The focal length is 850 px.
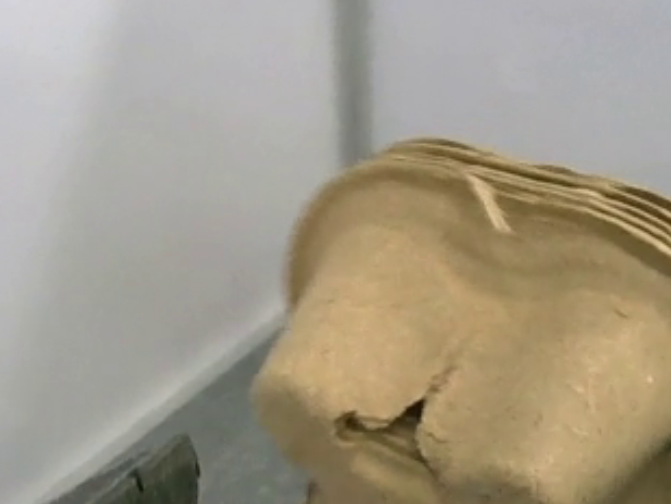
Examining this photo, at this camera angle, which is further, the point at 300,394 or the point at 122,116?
the point at 122,116

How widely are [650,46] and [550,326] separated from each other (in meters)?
0.793

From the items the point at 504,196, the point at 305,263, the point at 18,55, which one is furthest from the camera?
the point at 18,55

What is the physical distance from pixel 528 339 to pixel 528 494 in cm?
2.6

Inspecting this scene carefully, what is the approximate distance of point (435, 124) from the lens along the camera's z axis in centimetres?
106.4

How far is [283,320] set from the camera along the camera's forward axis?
3.684 ft

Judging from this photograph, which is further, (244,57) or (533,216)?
(244,57)

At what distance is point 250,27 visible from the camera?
95.4cm

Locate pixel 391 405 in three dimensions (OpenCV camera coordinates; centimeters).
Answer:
(0.9, 2.5, 13.9)

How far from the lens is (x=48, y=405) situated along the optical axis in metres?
0.897

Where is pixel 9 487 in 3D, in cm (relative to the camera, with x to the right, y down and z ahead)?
(-32.9, 24.1, 88.8)

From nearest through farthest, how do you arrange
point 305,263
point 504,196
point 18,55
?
point 504,196, point 305,263, point 18,55

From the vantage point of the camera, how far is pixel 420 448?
0.135 m

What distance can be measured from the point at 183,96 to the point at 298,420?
0.800 metres

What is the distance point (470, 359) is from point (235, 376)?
92.3cm

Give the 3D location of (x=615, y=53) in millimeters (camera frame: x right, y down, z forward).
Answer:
(288, -204, 869)

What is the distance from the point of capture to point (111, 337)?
3.073ft

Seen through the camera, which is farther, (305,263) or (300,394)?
(305,263)

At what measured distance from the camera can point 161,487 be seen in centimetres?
13.0

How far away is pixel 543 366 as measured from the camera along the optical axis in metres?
0.131

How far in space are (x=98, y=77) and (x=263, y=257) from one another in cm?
34.4

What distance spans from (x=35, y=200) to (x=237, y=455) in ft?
1.098

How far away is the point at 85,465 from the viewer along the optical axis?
0.941 meters
